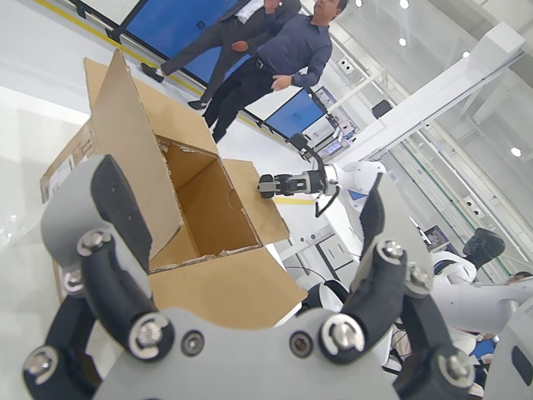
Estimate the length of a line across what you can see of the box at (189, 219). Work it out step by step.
True span ≈ 40.5 cm
Edge pixels: (85, 124), (288, 310)
Span in the image = √((288 − 85)² + (310 − 124)²) = 275 px
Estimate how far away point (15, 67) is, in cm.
128.7
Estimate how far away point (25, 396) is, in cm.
24.8
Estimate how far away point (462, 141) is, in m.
5.404
